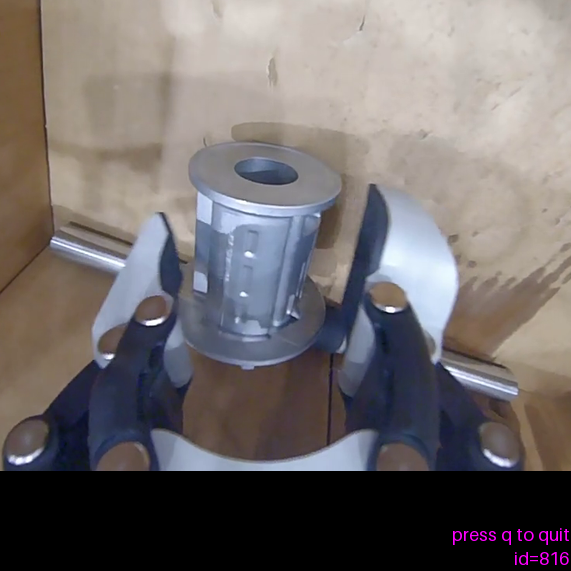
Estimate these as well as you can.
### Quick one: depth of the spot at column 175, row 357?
About 3.4 inches.

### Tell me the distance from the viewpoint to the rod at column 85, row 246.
About 6.6 inches.

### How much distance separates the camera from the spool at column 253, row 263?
About 4.4 inches.

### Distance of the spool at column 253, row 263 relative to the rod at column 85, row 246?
About 3.8 inches.

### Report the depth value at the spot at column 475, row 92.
About 4.4 inches.

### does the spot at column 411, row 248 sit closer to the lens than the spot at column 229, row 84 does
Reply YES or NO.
YES.

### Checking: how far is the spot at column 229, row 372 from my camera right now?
About 6.3 inches.

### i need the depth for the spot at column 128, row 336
About 3.2 inches.

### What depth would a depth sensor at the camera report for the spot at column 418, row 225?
About 4.1 inches.

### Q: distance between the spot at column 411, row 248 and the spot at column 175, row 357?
About 2.5 inches.

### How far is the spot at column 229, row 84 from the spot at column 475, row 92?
About 3.1 inches.

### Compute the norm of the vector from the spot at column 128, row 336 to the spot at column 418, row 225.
About 3.0 inches.

